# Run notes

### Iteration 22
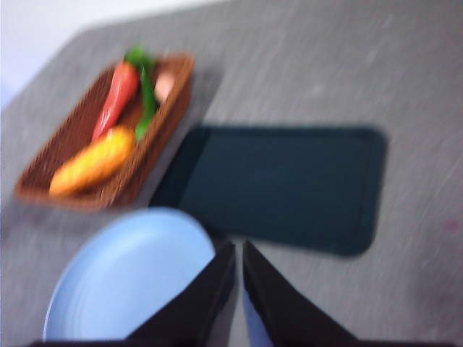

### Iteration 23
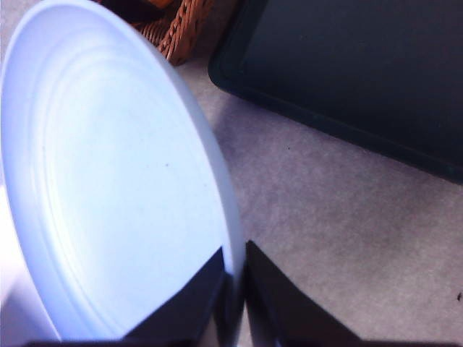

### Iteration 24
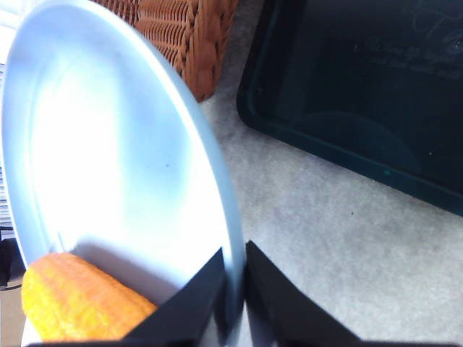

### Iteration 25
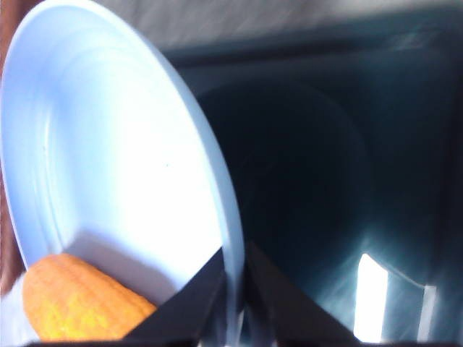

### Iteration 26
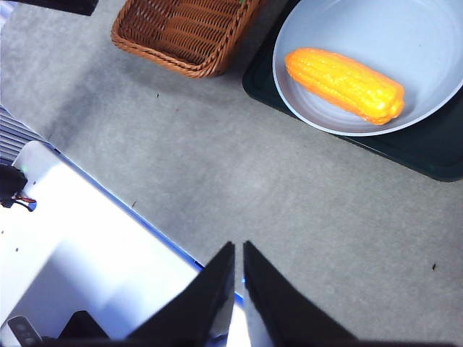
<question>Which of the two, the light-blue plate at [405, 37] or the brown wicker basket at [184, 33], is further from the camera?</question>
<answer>The brown wicker basket.</answer>
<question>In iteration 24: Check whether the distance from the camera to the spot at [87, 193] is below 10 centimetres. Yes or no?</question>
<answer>No.</answer>
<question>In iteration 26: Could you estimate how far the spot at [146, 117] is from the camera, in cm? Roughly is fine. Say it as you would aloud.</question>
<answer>Forty-seven centimetres.</answer>
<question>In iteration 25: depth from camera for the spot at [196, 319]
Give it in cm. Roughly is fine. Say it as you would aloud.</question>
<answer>Seven centimetres.</answer>
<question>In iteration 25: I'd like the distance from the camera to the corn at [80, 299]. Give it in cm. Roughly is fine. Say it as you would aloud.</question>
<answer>Fifteen centimetres.</answer>
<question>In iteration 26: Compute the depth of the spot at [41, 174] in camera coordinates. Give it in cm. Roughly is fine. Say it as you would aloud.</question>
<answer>Fifty-one centimetres.</answer>
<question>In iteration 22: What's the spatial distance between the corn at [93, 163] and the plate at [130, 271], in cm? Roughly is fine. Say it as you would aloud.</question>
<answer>Seventeen centimetres.</answer>
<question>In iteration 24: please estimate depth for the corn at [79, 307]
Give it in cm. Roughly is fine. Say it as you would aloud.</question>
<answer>Fifteen centimetres.</answer>
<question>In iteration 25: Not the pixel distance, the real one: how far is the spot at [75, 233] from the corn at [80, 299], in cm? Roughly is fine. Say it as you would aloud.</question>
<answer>Six centimetres.</answer>
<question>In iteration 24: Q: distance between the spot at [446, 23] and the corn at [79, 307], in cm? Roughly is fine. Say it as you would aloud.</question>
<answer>Twenty-three centimetres.</answer>
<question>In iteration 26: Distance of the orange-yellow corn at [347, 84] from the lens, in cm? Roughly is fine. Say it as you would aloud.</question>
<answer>Thirty-two centimetres.</answer>
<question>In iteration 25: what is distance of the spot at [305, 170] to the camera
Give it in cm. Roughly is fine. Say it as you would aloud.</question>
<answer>Fifteen centimetres.</answer>
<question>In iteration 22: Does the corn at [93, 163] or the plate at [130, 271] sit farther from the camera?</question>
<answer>The corn.</answer>
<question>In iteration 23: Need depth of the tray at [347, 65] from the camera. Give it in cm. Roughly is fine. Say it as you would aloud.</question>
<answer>Twenty-eight centimetres.</answer>
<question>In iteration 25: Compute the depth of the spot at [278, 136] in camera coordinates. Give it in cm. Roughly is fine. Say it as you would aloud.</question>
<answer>Sixteen centimetres.</answer>
